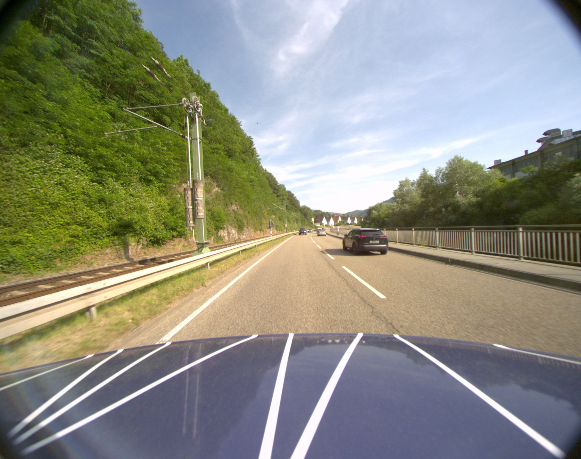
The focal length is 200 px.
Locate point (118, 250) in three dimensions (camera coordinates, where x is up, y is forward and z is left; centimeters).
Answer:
(-114, 1236, 1047)

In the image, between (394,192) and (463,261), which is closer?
(463,261)

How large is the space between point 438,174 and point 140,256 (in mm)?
47825

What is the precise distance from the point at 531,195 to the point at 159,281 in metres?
37.7

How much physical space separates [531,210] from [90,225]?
41.4 m

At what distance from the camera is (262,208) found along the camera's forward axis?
5178 cm

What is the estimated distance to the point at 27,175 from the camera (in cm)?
1071

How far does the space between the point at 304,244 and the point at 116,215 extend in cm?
1567

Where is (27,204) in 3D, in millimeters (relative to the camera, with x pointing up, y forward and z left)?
(1328, 9984, 12938)

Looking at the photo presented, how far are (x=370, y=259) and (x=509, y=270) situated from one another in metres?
5.00

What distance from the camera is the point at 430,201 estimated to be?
34.7 meters

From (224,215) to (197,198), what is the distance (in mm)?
20819

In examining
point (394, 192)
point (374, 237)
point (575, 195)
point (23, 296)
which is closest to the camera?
point (23, 296)

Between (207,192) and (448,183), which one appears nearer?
(207,192)

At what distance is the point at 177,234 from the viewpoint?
1808 cm

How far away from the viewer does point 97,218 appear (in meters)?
12.1

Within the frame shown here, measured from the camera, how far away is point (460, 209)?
33.1 meters

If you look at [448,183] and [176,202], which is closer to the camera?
[176,202]

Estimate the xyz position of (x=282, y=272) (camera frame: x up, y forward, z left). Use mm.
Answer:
(-1616, 8069, 363)

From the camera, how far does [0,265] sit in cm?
803

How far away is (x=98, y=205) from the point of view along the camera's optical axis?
13155 millimetres

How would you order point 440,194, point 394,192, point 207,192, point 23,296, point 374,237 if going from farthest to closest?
point 394,192, point 440,194, point 207,192, point 374,237, point 23,296

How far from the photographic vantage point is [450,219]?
30.9 m
